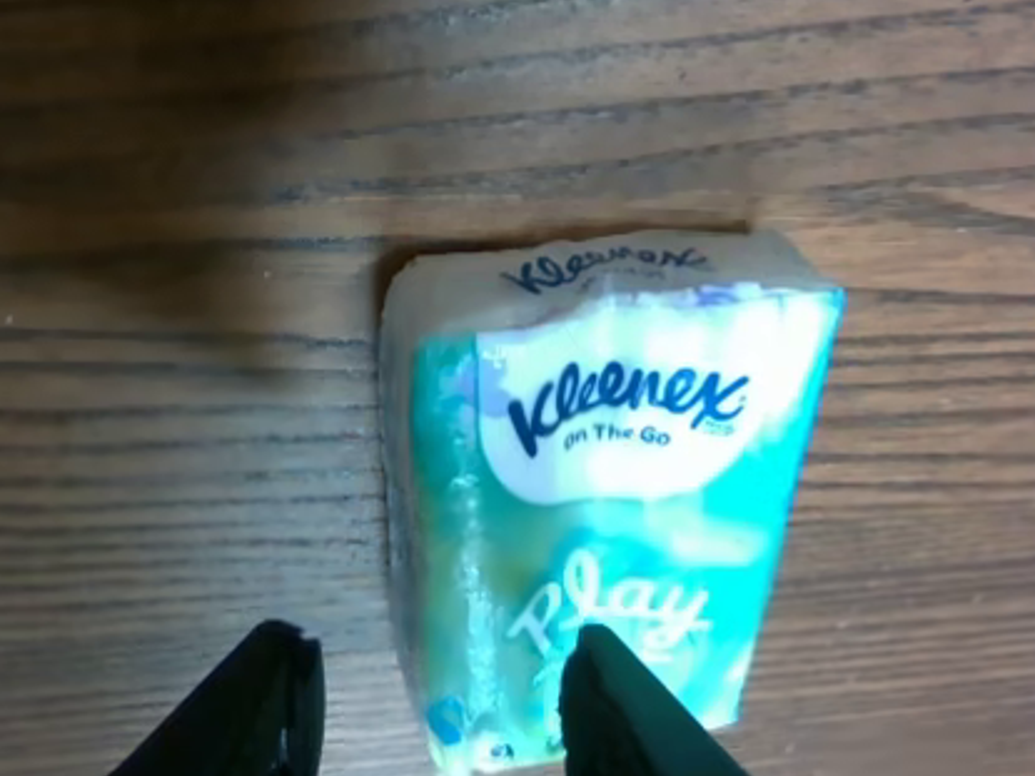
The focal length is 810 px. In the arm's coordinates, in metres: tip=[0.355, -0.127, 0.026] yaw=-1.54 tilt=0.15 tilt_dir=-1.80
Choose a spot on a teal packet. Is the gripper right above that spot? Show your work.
Teal packet: at (604, 365)
Spot straight below the gripper: (409, 617)
Error right in the picture ≈ 0.021 m
Error up in the picture ≈ 0.034 m
Picture right, in the arm's axes = (cos(yaw), sin(yaw)) = (cos(-1.54), sin(-1.54)) = (0.031, -1.000)
Picture up, in the arm's axes = (-sin(yaw), cos(yaw)) = (1.000, 0.031)
Move = error right × picture right + error up × picture up = 0.021 × (0.031, -1.000) + 0.034 × (1.000, 0.031) = (0.035, -0.020) m
New position = tip + move = (0.355, -0.127) + (0.035, -0.020) = (0.390, -0.147) m
Length of the move = √(0.035² + (-0.020)²) = 0.040 m
Lined up (within 0.02 m)? 0.040 ≥ 0.02, so no
